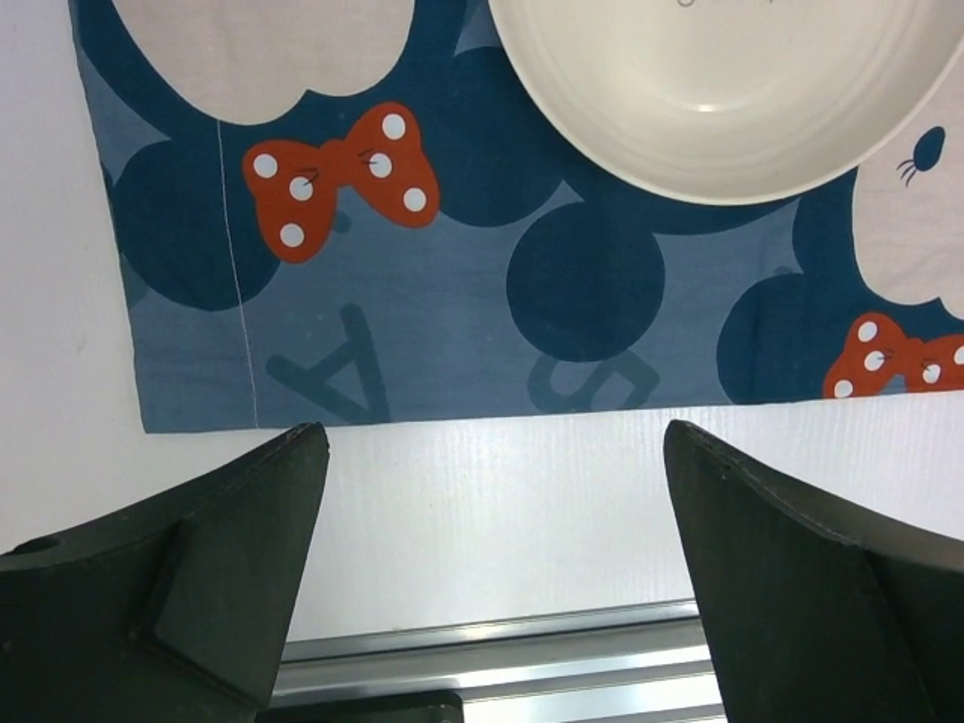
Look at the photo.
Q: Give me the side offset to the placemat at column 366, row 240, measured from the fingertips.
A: 0.055 m left
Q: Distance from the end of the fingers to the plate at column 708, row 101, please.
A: about 0.189 m
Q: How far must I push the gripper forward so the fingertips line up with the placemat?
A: about 0.122 m
